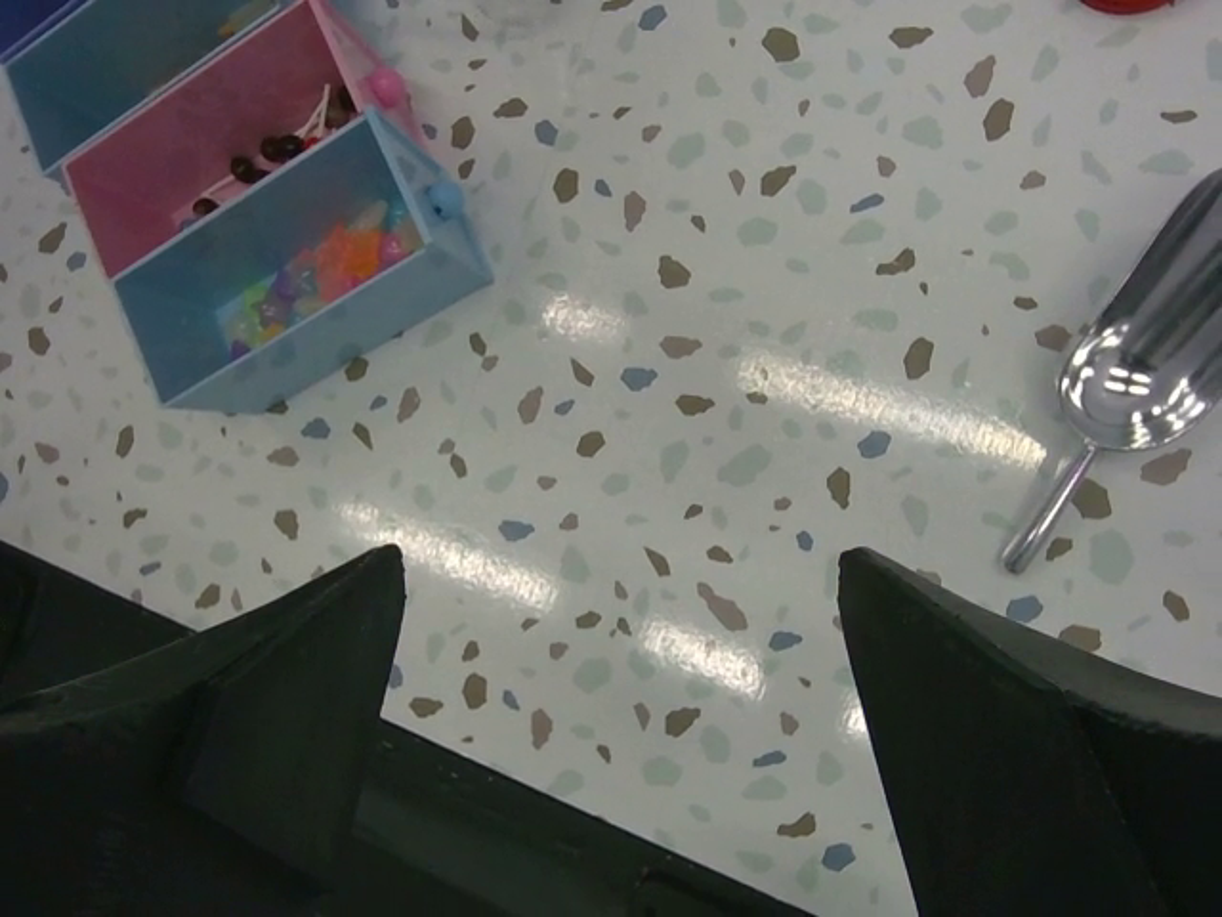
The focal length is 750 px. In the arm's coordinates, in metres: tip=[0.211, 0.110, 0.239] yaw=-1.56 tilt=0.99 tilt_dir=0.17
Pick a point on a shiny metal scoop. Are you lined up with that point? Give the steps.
Shiny metal scoop: at (1138, 383)
Where the gripper would land if lowered vertically: (737, 547)
Offset right in the image ~ 0.173 m
Offset up in the image ~ 0.069 m
Image right, in the arm's axes = (cos(yaw), sin(yaw)) = (cos(-1.56), sin(-1.56)) = (0.011, -1.000)
Image up, in the arm's axes = (-sin(yaw), cos(yaw)) = (1.000, 0.011)
Move = offset right * image right + offset up * image up = 0.173 * (0.011, -1.000) + 0.069 * (1.000, 0.011) = (0.071, -0.172) m
Goal = tip + move = (0.211, 0.110) + (0.071, -0.172) = (0.282, -0.062) m
Distance to move = sqrt(0.071**2 + (-0.172)**2) = 0.186 m
Lined up (within 0.02 m)? 0.186 >= 0.02, so no
